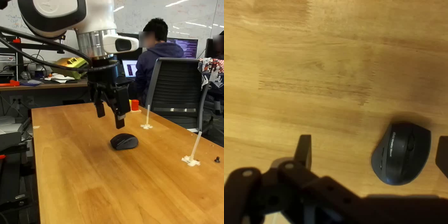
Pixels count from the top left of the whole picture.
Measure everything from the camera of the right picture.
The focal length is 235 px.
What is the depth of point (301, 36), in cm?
25.6
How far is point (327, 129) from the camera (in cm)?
31.3
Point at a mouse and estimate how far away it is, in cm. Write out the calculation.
Location: (398, 156)
Endpoints: (380, 140), (423, 166)
Size in pixels = √((423 - 380)² + (166 - 140)²) = 50 px
True size ≈ 6.6 cm
Depth = focal length × true size / size in pixels = 235 × 6.6 / 50 = 31.0 cm
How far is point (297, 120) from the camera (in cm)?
30.9
